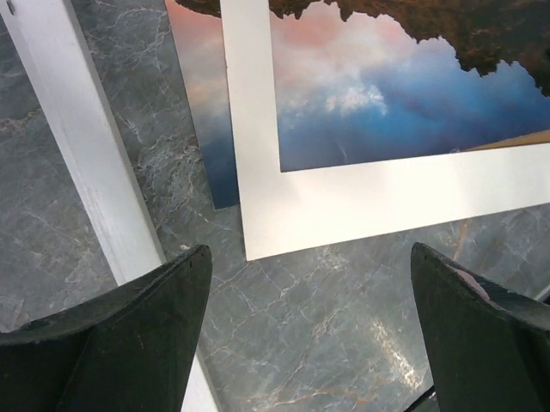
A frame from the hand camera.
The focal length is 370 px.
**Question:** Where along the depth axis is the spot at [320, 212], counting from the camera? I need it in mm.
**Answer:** 232 millimeters

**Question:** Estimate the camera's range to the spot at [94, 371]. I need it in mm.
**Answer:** 74 millimeters

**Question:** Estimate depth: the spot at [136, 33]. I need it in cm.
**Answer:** 18.4 centimeters

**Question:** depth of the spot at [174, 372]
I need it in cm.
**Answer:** 11.2 centimeters

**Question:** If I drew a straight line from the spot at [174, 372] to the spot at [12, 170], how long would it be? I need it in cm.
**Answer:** 13.4 centimeters

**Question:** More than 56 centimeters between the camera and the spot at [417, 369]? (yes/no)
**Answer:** No

